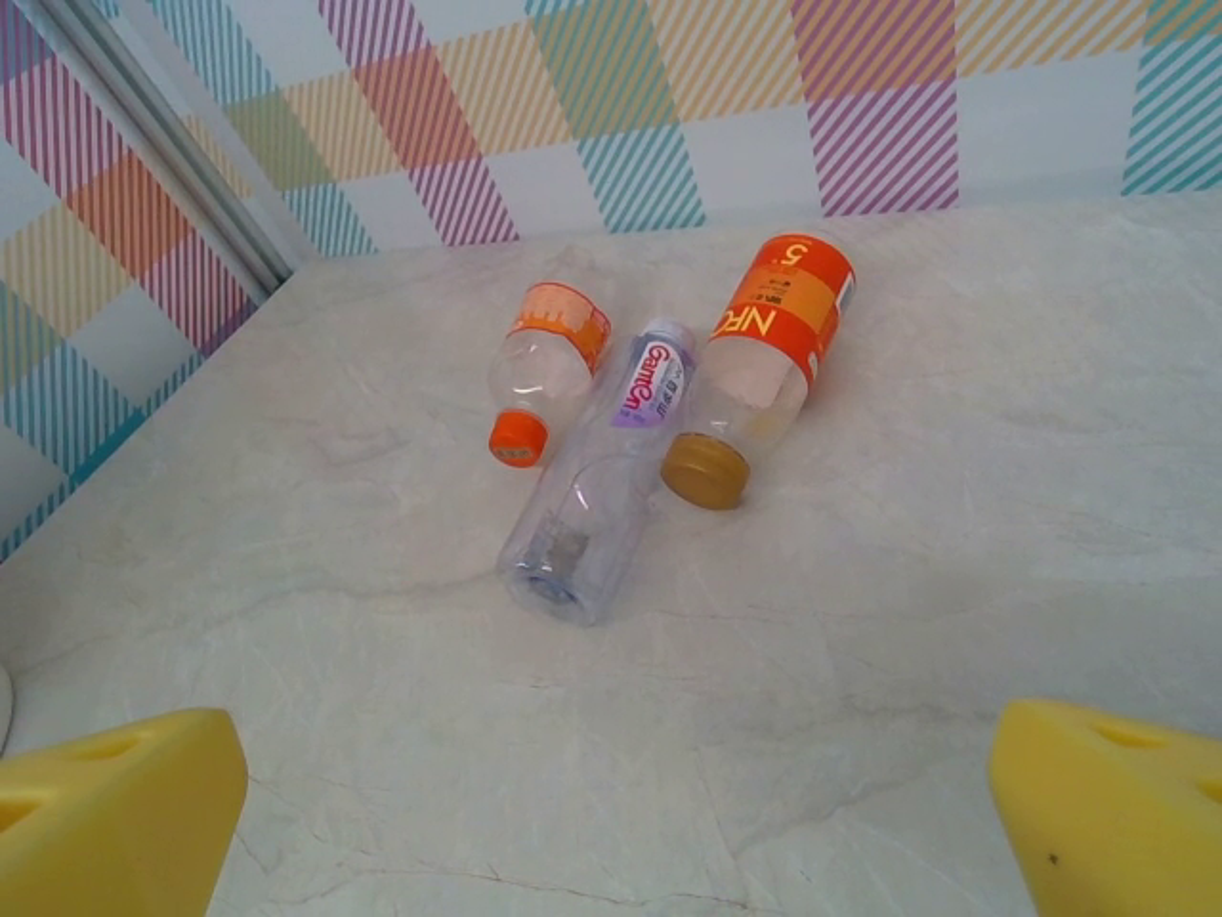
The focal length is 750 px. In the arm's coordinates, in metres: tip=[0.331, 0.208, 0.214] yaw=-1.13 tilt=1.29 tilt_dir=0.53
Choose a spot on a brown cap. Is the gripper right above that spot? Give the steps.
Brown cap: pixel (707, 472)
Spot straight below the gripper: below the image
Offset right in the image ≈ -0.006 m
Offset up in the image ≈ 0.207 m
Image right, in the arm's axes = (cos(yaw), sin(yaw)) = (cos(-1.13), sin(-1.13)) = (0.427, -0.904)
Image up, in the arm's axes = (-sin(yaw), cos(yaw)) = (0.904, 0.427)
Move = offset right × image right + offset up × image up = -0.006 × (0.427, -0.904) + 0.207 × (0.904, 0.427) = (0.185, 0.094) m
Goal = tip + move = (0.331, 0.208) + (0.185, 0.094) = (0.516, 0.302) m
Distance to move = √(0.185² + 0.094²) = 0.208 m
Lined up (within 0.02 m)? 0.208 ≥ 0.02, so no
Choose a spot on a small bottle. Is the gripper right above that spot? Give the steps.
Small bottle: pixel (770, 342)
Spot straight below the gripper: below the image
Offset right in the image ≈ 0.037 m
Offset up in the image ≈ 0.266 m
Image right, in the arm's axes = (cos(yaw), sin(yaw)) = (cos(-1.13), sin(-1.13)) = (0.427, -0.904)
Image up, in the arm's axes = (-sin(yaw), cos(yaw)) = (0.904, 0.427)
Move = offset right × image right + offset up × image up = 0.037 × (0.427, -0.904) + 0.266 × (0.904, 0.427) = (0.256, 0.080) m
Goal = tip + move = (0.331, 0.208) + (0.256, 0.080) = (0.587, 0.288) m
Distance to move = √(0.256² + 0.080²) = 0.268 m
Lined up (within 0.02 m)? 0.268 ≥ 0.02, so no
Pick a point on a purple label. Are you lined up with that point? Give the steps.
Purple label: pixel (659, 373)
Spot straight below the gripper: below the image
Offset right in the image ≈ -0.020 m
Offset up in the image ≈ 0.271 m
Image right, in the arm's axes = (cos(yaw), sin(yaw)) = (cos(-1.13), sin(-1.13)) = (0.427, -0.904)
Image up, in the arm's axes = (-sin(yaw), cos(yaw)) = (0.904, 0.427)
Move = offset right × image right + offset up × image up = -0.020 × (0.427, -0.904) + 0.271 × (0.904, 0.427) = (0.236, 0.134) m
Goal = tip + move = (0.331, 0.208) + (0.236, 0.134) = (0.567, 0.342) m
Distance to move = √(0.236² + 0.134²) = 0.271 m
Lined up (within 0.02 m)? 0.271 ≥ 0.02, so no
